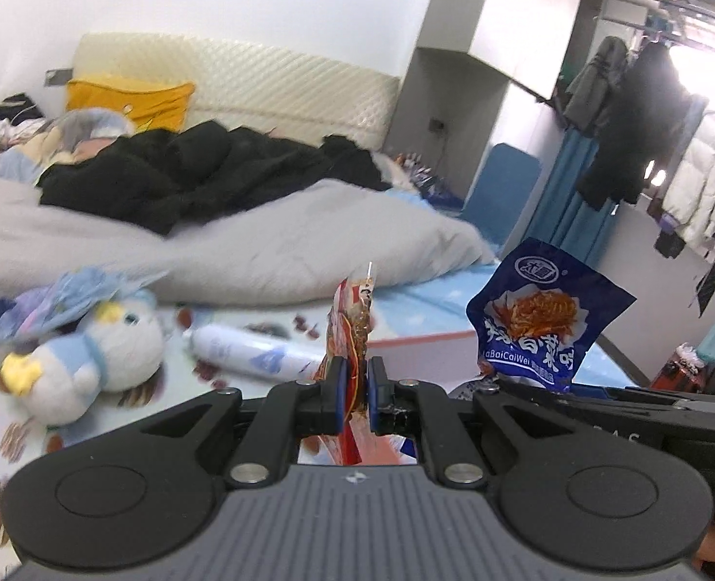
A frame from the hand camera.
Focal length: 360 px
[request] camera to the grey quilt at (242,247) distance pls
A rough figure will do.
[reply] ~669 millimeters
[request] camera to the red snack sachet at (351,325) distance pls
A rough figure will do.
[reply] ~159 millimeters
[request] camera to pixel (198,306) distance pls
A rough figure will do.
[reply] ~606 millimeters
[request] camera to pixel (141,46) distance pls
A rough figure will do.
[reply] ~1229 millimeters
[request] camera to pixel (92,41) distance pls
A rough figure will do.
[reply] ~1080 millimeters
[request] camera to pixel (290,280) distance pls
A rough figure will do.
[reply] ~660 millimeters
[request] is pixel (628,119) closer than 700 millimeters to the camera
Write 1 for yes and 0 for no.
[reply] 0
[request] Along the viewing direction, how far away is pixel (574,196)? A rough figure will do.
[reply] ~2146 millimeters
